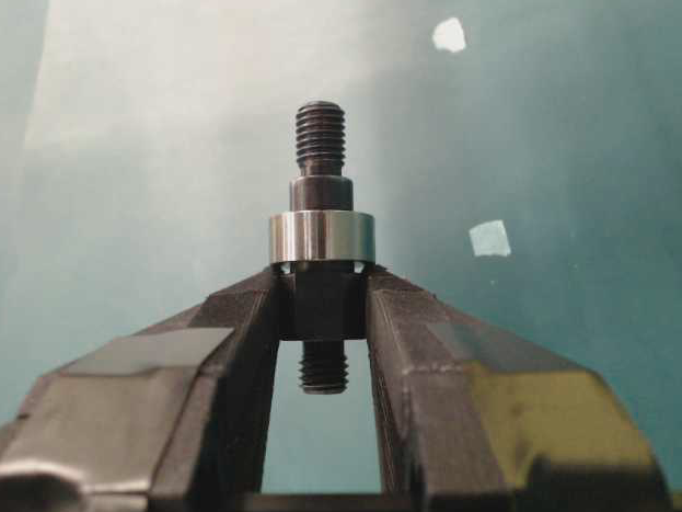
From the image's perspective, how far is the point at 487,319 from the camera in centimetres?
22.5

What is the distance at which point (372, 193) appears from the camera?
9.99 inches

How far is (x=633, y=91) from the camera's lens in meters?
0.251

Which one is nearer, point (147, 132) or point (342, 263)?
point (342, 263)

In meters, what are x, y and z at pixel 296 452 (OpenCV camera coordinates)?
(-0.014, 0.061, 0.220)

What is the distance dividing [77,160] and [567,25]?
0.651ft

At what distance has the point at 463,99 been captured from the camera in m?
0.263

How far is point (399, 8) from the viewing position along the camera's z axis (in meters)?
0.288

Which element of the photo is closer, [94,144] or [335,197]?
[335,197]

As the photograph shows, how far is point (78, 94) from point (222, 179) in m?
0.085

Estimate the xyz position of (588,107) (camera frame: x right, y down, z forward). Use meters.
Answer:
(0.087, -0.052, 0.251)

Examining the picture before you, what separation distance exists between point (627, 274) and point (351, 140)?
107mm

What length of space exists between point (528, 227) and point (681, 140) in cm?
5.9

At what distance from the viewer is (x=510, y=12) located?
0.276 metres

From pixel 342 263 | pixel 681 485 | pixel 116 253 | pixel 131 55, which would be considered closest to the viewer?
pixel 342 263

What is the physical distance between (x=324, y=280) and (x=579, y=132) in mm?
136

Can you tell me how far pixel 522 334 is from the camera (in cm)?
22.2

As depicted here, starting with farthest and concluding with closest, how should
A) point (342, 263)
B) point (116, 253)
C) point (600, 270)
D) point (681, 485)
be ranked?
point (116, 253) > point (600, 270) > point (681, 485) > point (342, 263)

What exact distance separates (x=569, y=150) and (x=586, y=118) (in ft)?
0.046

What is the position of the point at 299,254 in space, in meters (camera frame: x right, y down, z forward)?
(-0.009, 0.000, 0.154)

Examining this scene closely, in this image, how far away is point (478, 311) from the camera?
22.8cm

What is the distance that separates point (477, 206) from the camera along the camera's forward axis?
244 mm

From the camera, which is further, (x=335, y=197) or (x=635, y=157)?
(x=635, y=157)
